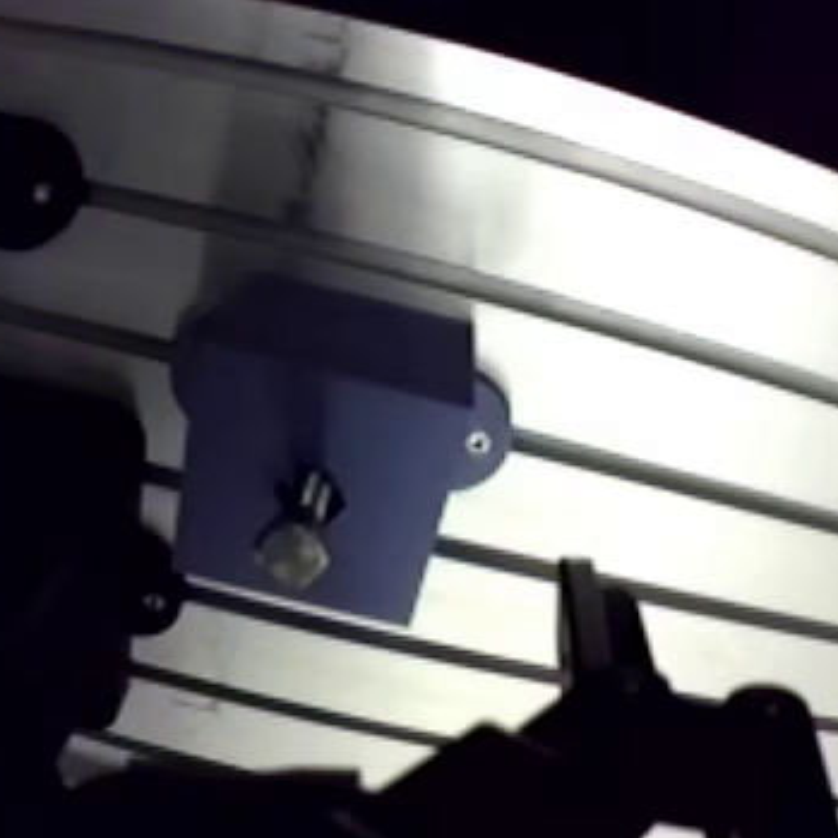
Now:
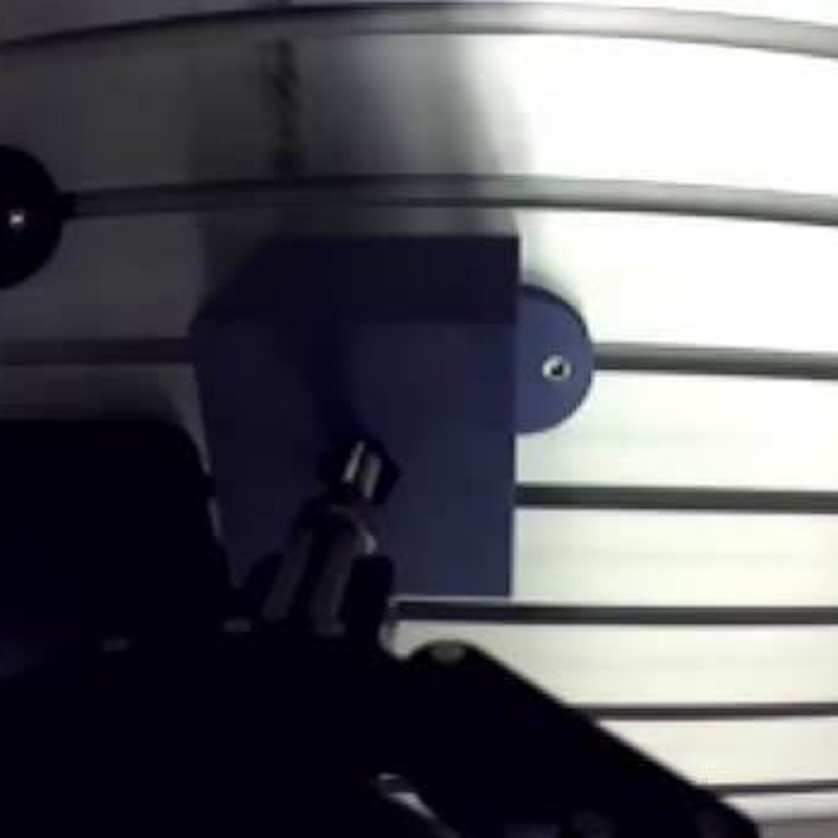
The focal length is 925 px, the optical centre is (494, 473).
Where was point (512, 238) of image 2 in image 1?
[467, 325]
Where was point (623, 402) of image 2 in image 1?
[521, 480]
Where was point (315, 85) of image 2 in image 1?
[338, 152]
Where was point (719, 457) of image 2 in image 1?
[594, 543]
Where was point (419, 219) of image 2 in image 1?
[394, 289]
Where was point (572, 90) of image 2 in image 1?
[552, 213]
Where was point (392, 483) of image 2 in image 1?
[336, 513]
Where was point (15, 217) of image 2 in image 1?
[41, 191]
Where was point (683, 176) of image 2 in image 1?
[623, 306]
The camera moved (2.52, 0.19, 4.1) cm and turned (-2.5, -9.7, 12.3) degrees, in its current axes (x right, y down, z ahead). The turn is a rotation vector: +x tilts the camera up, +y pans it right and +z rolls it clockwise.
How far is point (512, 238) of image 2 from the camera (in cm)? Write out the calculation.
In image 1: (467, 325)
Lens distortion: small
Without the rotation = (467, 325) rotated by (2.5, 9.7, -12.3) degrees = (588, 275)
Parallax in x = 588 - 512 = 76 px
Pixels from centre = 588 - 494 = 94 px
Depth = (focal length × move right - pixels from centre × move ahead) / parallax = (925 × 2.52 - 94 × 4.1) / 76 = (2331 - 385.4) / 76 = 1945.6 / 76 = 25.6 cm
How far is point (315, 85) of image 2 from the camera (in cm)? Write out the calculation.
In image 1: (338, 152)
Lens distortion: too large to triangulate
Depth by eye ≈ 23.4 cm
